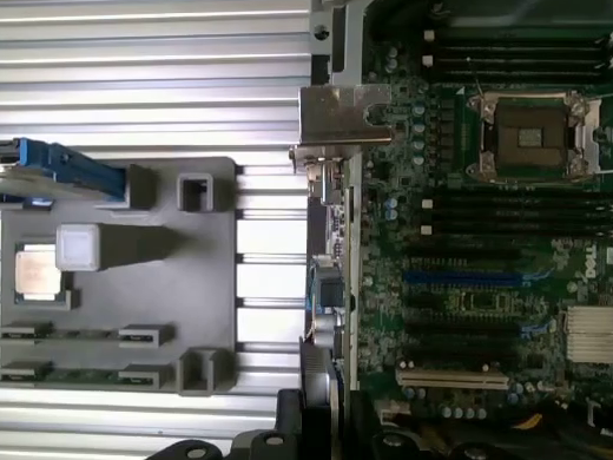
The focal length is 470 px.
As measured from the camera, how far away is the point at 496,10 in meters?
0.36

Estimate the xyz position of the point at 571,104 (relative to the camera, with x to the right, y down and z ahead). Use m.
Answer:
(0.214, -0.102, 0.381)

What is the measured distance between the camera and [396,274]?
0.39 metres

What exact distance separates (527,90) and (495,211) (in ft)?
0.34

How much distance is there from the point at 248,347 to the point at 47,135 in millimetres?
271

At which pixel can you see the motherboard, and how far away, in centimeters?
(500, 234), 38.3 centimeters

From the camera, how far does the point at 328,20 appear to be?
10.07 inches

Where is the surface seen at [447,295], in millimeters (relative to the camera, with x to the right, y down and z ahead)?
(115, 54, 385)

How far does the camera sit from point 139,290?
0.41 meters

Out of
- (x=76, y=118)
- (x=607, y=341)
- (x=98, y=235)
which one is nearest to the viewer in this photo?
(x=98, y=235)

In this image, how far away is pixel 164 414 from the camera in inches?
16.15

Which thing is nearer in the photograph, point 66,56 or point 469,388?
point 469,388

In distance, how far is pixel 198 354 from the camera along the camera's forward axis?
393mm

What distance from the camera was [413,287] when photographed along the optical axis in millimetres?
386

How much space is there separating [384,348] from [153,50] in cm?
33.5

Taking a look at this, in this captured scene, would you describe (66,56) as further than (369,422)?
Yes

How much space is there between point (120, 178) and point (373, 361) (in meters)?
0.26

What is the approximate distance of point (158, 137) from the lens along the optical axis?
0.42m
